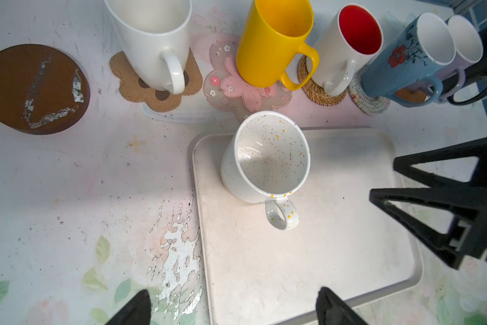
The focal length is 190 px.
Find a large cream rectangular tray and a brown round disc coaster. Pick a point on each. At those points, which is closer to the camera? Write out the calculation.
Large cream rectangular tray: pixel (336, 235), depth ≈ 31.5 cm
Brown round disc coaster: pixel (34, 88), depth ≈ 23.3 cm
Comparison: 23.3 < 31.5
Closer to the camera: brown round disc coaster
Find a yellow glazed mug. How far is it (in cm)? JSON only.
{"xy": [271, 44], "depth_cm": 24.3}
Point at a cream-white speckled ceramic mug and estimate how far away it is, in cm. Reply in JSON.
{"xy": [265, 159], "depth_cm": 29.7}
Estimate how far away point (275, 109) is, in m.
0.327
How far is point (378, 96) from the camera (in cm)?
38.3
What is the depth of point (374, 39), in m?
0.293
